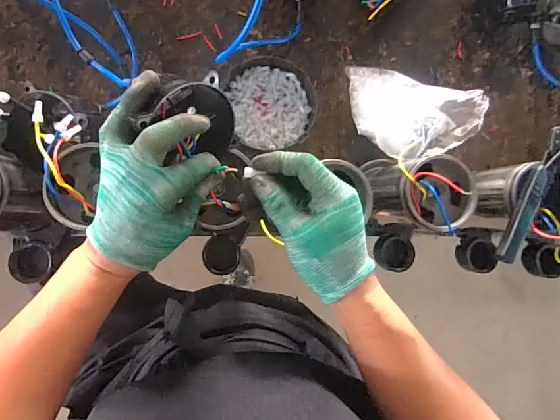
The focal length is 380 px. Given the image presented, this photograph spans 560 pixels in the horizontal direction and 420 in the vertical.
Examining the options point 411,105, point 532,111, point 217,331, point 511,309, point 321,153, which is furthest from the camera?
point 511,309

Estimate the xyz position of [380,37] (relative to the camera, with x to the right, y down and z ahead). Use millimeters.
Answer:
(170, -294, 622)

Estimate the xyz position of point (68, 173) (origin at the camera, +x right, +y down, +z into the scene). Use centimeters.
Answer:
(-21.8, -3.8, 38.0)

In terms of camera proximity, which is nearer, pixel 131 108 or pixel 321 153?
pixel 131 108

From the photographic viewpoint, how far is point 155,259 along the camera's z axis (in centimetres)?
34.0

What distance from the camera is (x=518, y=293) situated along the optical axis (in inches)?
58.05

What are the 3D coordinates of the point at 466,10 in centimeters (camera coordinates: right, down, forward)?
(32.5, -35.0, 64.0)

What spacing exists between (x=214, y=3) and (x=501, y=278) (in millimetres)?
1425

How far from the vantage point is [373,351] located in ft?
1.127

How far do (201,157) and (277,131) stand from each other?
0.261 metres

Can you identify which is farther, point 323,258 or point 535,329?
point 535,329

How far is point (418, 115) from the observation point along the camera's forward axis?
1.746ft

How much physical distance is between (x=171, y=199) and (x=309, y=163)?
0.121 metres

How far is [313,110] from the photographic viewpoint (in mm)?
566

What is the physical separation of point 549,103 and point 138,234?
2.414 feet

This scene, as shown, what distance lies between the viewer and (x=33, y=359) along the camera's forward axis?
298 mm

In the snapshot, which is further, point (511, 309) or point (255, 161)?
point (511, 309)

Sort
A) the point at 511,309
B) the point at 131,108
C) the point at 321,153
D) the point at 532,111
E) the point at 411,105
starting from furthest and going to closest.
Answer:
the point at 511,309 > the point at 532,111 > the point at 321,153 > the point at 411,105 > the point at 131,108

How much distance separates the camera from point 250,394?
1.049 ft

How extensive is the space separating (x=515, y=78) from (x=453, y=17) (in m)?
0.158

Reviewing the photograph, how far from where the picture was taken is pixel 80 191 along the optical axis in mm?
390

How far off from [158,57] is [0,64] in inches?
8.86

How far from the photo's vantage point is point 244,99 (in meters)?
0.569
